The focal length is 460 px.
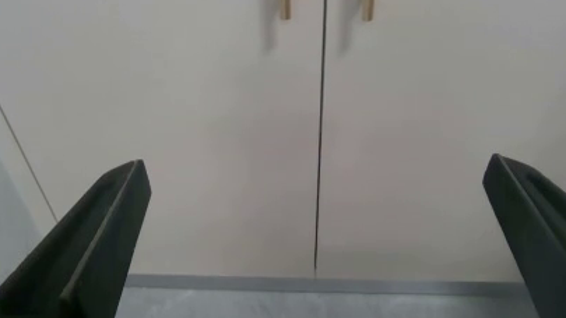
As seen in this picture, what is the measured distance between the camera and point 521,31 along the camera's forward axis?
0.47m

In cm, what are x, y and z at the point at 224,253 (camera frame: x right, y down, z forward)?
(-9.4, 15.0, 71.3)

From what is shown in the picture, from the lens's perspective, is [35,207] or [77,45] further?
[35,207]

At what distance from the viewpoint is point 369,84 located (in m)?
0.51

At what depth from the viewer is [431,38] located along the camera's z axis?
0.48 m

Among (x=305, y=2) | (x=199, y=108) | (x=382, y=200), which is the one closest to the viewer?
(x=305, y=2)

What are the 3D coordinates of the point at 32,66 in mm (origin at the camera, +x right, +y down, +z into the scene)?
(-279, -103, 513)

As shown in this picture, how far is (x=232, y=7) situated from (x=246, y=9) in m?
0.01

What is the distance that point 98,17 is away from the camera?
0.47 m

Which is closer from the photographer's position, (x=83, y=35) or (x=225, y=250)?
(x=83, y=35)

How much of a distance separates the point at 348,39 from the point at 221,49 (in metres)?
0.13

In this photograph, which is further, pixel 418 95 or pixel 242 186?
pixel 242 186

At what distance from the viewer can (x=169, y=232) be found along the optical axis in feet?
2.25

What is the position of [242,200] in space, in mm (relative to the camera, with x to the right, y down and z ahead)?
(-58, 58, 635)

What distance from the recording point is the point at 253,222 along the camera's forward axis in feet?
2.18

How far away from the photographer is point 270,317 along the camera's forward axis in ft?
2.67

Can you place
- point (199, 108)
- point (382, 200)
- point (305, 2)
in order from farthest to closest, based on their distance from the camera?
point (382, 200) → point (199, 108) → point (305, 2)

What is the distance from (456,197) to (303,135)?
0.770 ft

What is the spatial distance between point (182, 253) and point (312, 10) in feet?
1.43

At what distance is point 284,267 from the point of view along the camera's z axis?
73.1cm

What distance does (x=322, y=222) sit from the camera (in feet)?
2.17

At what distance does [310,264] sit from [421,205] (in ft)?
0.67

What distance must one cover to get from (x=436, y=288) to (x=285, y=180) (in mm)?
413
